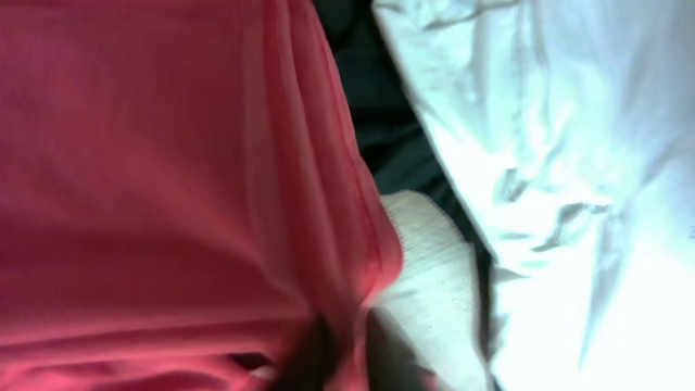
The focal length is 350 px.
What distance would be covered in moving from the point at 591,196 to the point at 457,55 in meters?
0.148

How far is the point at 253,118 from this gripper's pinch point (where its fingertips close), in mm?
100

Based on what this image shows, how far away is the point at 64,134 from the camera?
142mm

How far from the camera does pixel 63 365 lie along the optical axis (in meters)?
0.160

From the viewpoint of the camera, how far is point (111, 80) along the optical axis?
14.2 cm

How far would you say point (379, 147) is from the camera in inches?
7.27

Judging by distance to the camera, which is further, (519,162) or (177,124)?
(519,162)

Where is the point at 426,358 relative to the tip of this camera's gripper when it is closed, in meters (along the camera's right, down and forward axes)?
(0.059, 0.084, 0.158)

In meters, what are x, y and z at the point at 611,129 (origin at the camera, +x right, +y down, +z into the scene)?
(0.177, -0.043, 0.230)

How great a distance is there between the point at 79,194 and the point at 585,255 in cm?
32.1

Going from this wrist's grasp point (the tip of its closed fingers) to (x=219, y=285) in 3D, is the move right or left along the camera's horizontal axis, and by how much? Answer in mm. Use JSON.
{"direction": "left", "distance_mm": 59}

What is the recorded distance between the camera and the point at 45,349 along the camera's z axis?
15.5 cm

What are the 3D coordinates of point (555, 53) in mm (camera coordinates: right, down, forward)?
(120, -80, 198)

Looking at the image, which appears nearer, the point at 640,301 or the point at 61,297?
the point at 61,297

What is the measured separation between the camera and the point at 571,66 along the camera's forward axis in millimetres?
205

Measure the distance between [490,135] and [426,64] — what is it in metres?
0.056

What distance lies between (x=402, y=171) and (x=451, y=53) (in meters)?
0.065

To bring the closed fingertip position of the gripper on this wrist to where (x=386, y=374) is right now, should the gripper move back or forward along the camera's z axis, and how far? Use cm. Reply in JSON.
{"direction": "back", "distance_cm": 3.6}

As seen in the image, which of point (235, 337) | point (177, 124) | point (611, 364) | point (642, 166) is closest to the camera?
point (177, 124)

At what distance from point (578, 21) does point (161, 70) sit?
8.72 inches

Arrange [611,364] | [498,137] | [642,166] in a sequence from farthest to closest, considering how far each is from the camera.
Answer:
1. [611,364]
2. [642,166]
3. [498,137]

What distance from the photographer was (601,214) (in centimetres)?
25.1

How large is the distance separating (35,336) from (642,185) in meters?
0.373

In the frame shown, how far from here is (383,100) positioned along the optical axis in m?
0.179

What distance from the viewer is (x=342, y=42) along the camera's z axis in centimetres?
16.6

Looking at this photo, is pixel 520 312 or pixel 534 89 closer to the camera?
pixel 534 89

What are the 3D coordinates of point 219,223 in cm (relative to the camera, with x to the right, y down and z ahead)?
(-5.8, 1.3, 16.4)
